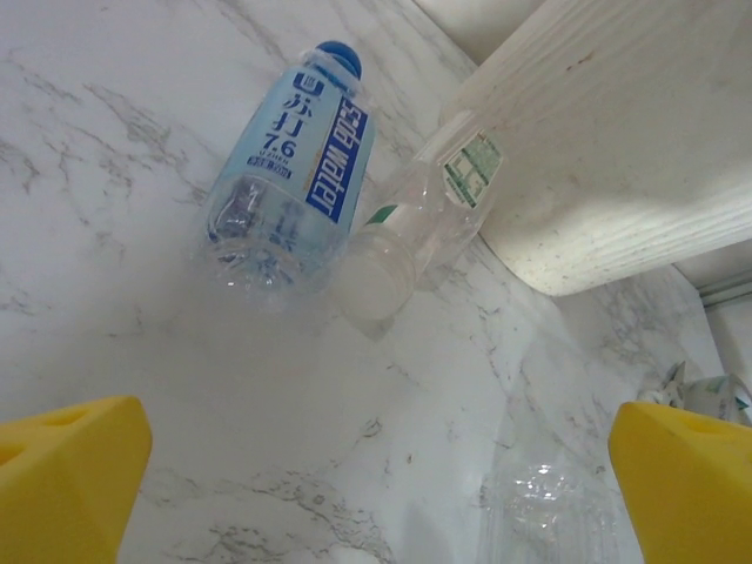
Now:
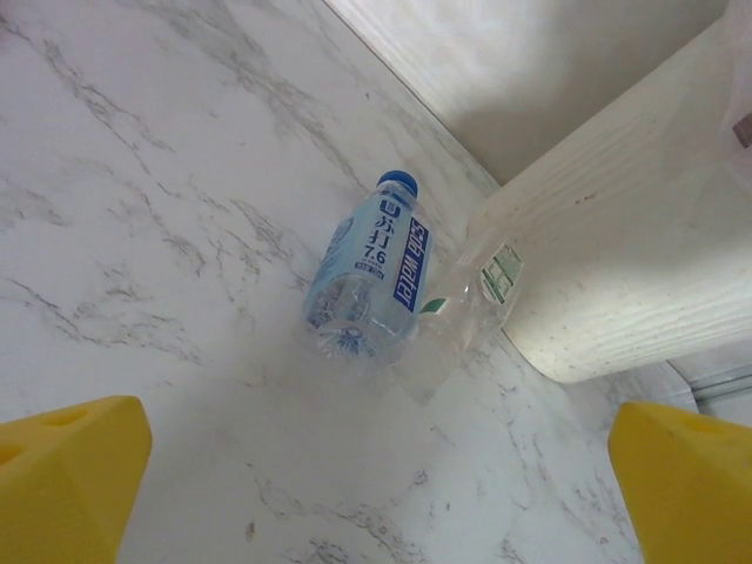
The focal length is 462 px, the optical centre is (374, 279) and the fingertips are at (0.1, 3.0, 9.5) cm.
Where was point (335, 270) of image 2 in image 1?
[227, 172]
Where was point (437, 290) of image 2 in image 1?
[389, 196]
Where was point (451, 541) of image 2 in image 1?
[413, 498]
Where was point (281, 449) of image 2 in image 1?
[165, 416]
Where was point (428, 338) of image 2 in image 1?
[369, 258]
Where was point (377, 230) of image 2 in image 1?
[286, 113]
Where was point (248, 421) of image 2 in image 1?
[111, 384]
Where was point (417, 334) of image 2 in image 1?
[349, 252]
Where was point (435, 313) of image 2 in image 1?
[382, 224]
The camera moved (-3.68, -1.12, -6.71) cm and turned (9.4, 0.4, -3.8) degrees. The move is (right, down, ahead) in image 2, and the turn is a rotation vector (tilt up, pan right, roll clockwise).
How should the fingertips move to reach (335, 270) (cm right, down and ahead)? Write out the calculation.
Match in image 1: (227, 172)
Lens distortion: small
Without the rotation = (227, 172) rotated by (-9.4, -0.4, 3.8) degrees = (232, 240)
Disparity in x = 232 − 335 = -103 px
Pixels from centre = 232 − 374 = -142 px
Depth = (focal length × move right − pixels from centre × move ahead) ÷ disparity = (462 × (-3.68) − (-142) × (-6.71)) ÷ (-103) = (-1700.16 − 952.82) ÷ (-103) = -2652.98 ÷ (-103) = 25.8 cm
Right of the camera = (x − centre x) × depth ÷ focal length = (335 − 374) × 25.8 ÷ 462 = -2.2 cm
Down from the camera = (y − centre y) × depth ÷ focal length = (270 − 279) × 25.8 ÷ 462 = -0.5 cm
From the fingertips = (right, down, depth) − fingertips = (-2.2, -0.5, 25.8) − (0.1, 3.0, 9.5) = (-2.3, -3.5, 16.3) cm
Between the fingers? no
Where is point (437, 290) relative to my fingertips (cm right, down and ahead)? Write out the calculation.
Match in image 1: (389, 196)
Lens distortion: small
Without the rotation = (389, 196) rotated by (-9.4, -0.4, 3.8) degrees = (388, 274)
Disparity in x = 388 − 437 = -49 px
Pixels from centre = 388 − 374 = 14 px
Depth = (focal length × move right − pixels from centre × move ahead) ÷ disparity = (462 × (-3.68) − 14 × (-6.71)) ÷ (-49) = (-1700.16 − (-93.94)) ÷ (-49) = -1606.22 ÷ (-49) = 32.8 cm
Right of the camera = (x − centre x) × depth ÷ focal length = (437 − 374) × 32.8 ÷ 462 = 4.5 cm
Down from the camera = (y − centre y) × depth ÷ focal length = (290 − 279) × 32.8 ÷ 462 = 0.8 cm
From the fingertips = (right, down, depth) − fingertips = (4.5, 0.8, 32.8) − (0.1, 3.0, 9.5) = (4.4, -2.2, 23.3) cm
Between the fingers? no
